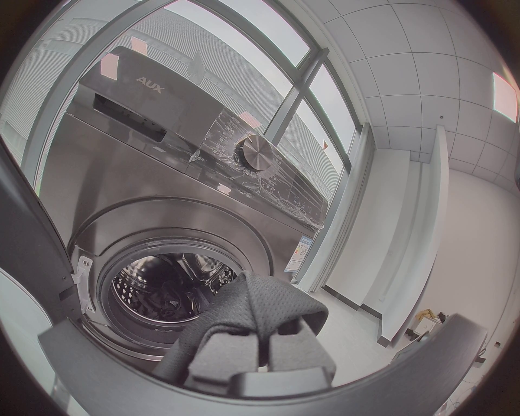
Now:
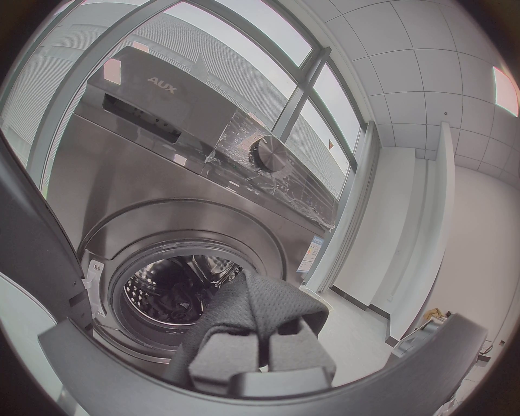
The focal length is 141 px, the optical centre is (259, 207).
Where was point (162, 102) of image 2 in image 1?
[148, 102]
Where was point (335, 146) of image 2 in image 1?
[329, 147]
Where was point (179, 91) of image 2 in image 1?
[167, 91]
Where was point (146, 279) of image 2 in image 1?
[137, 276]
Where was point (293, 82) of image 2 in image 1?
[289, 82]
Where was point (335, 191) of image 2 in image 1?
[329, 191]
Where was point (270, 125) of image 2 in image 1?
[265, 124]
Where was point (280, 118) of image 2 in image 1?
[275, 118]
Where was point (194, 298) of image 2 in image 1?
[184, 296]
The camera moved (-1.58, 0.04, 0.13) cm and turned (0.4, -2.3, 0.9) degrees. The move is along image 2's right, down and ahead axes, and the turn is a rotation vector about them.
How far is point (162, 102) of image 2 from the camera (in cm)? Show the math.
In image 1: (148, 102)
Lens distortion: too large to triangulate
Estimated depth ~ 12.2 cm
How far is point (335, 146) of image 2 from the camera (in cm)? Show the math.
In image 1: (329, 147)
Lens distortion: too large to triangulate
Estimated depth ~ 161.0 cm
